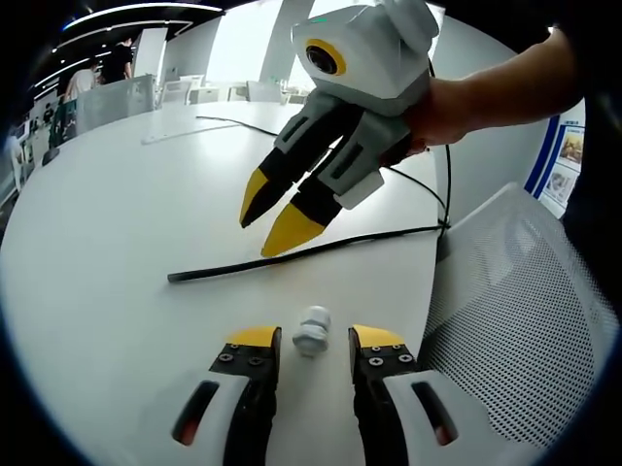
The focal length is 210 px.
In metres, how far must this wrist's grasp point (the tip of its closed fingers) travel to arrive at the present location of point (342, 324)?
0.039

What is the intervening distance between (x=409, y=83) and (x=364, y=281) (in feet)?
0.547

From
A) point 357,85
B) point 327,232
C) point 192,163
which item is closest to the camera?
point 357,85

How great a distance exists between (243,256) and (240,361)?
0.113 m

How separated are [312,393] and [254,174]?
165 millimetres

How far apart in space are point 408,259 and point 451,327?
0.328 feet

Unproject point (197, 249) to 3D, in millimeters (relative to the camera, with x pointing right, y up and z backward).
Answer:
(-104, -14, -163)

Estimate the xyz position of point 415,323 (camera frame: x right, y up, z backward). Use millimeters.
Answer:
(94, -83, -162)

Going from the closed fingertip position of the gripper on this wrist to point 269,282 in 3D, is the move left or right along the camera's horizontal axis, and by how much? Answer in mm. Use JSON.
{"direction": "left", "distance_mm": 40}

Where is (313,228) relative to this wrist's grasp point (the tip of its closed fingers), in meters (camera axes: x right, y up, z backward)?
(-0.004, 0.063, -0.021)

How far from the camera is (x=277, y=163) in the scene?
148 mm

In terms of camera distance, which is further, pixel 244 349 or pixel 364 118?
pixel 364 118

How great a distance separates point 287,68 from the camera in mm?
2432

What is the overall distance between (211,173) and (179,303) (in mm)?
211

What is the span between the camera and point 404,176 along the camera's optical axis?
52.1 cm

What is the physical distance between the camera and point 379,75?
7.8cm

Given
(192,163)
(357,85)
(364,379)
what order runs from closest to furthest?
(364,379) < (357,85) < (192,163)

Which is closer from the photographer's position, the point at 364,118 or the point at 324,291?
the point at 364,118

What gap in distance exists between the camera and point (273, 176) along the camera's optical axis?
0.149 meters

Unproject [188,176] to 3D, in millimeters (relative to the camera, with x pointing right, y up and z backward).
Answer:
(-183, 85, -250)

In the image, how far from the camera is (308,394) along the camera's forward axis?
0.332 ft

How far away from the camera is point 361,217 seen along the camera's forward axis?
0.276m

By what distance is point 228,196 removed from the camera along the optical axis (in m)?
0.237

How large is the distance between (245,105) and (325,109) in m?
1.056

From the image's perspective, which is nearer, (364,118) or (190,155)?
(364,118)

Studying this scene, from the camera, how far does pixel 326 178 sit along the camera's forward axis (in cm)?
12.7

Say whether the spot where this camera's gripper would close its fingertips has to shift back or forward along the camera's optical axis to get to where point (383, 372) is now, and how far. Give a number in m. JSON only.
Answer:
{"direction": "back", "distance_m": 0.050}
